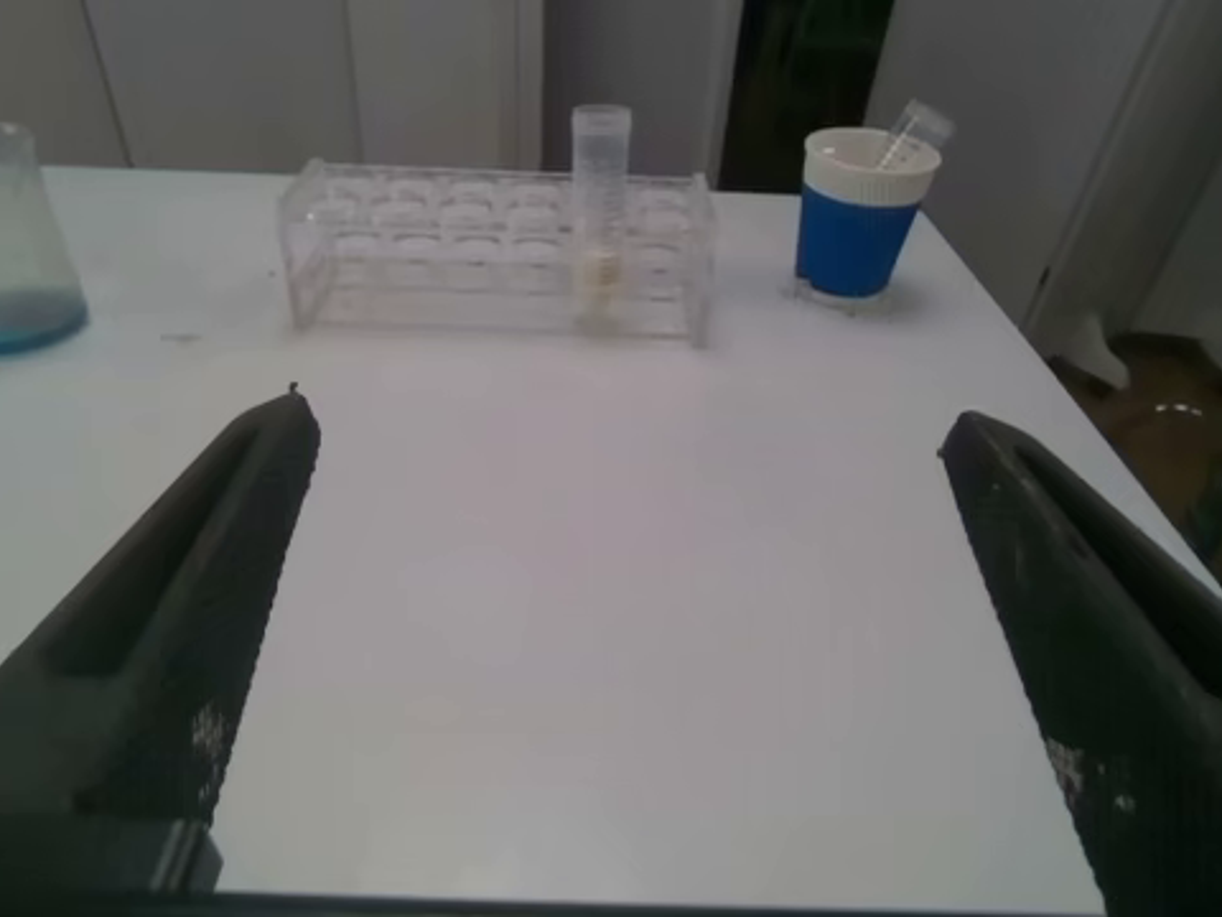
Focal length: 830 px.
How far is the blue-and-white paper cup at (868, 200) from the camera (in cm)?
50.6
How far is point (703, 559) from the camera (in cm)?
34.8
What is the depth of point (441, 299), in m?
0.48
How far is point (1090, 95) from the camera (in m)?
1.36
